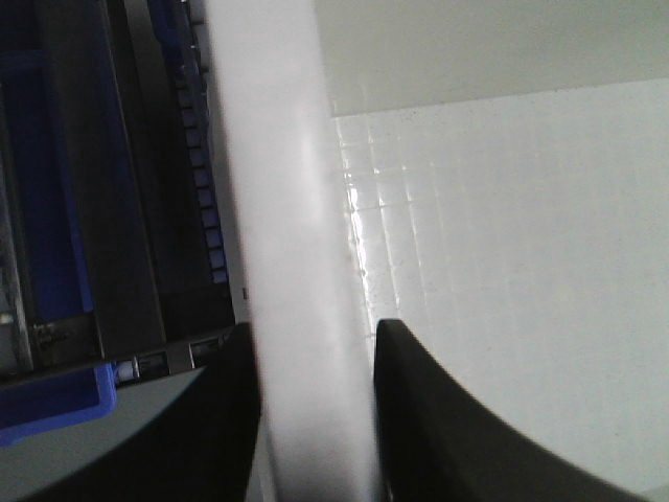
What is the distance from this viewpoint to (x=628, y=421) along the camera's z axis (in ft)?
1.087

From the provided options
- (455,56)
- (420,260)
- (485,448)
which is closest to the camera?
(485,448)

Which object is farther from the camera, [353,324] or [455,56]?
[455,56]

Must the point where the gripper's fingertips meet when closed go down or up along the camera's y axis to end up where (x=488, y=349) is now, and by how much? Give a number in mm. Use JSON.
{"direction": "down", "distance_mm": 40}

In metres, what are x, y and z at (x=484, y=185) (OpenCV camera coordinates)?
(0.092, -0.025, 0.294)

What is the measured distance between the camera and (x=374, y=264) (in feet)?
1.039

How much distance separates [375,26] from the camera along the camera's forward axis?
0.597ft

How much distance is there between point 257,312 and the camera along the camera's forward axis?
81mm

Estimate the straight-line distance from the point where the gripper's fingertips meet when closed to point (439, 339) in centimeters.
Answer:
18.5

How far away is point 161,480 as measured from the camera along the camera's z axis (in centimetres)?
6.1

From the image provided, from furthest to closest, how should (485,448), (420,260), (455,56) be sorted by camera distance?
(420,260) > (455,56) > (485,448)

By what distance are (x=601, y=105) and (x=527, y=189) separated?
9.9cm

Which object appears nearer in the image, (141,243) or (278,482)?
(278,482)

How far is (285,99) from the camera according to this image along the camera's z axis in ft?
0.265

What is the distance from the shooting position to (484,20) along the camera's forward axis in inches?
8.03

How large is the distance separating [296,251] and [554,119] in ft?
0.982

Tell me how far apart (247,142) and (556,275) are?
0.271 metres

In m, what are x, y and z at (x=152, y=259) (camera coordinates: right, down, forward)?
(-0.110, 0.020, 0.334)

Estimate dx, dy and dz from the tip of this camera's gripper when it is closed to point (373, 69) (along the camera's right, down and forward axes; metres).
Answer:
(0.022, -0.100, 0.105)

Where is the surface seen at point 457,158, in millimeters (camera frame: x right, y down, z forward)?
(78, -41, 300)

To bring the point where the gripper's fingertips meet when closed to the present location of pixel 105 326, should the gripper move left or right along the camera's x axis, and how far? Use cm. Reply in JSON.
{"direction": "left", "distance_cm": 13.5}

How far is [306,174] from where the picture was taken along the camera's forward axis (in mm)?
79

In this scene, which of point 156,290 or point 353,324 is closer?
point 353,324

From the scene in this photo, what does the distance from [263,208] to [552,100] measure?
1.028 feet

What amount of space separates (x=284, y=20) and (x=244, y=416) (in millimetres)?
67

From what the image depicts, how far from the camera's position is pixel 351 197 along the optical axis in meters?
0.317
